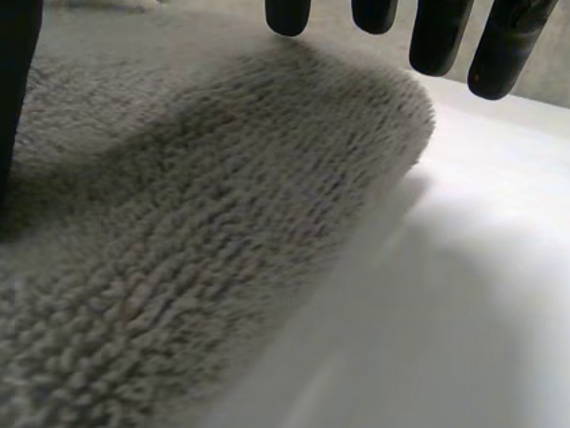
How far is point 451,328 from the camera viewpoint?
0.237 meters

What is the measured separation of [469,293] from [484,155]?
174 millimetres

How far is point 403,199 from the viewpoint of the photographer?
0.331m

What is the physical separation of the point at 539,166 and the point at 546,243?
116 mm

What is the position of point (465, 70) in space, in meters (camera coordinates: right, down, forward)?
(0.197, -0.157, 0.588)

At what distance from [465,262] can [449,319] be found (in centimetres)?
4.8

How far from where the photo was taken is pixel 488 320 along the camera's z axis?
9.57 inches

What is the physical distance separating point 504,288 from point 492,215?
72 mm

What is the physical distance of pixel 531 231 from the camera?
313 millimetres

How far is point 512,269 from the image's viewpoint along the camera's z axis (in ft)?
0.913

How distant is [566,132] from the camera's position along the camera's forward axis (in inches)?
18.29

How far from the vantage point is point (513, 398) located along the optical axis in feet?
0.680

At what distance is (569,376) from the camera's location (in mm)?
220

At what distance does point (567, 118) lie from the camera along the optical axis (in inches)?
19.73

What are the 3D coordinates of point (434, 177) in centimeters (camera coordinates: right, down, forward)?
(10.0, -2.5, 36.2)

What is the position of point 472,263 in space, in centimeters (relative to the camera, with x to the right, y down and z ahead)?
(9.7, 2.6, 28.0)
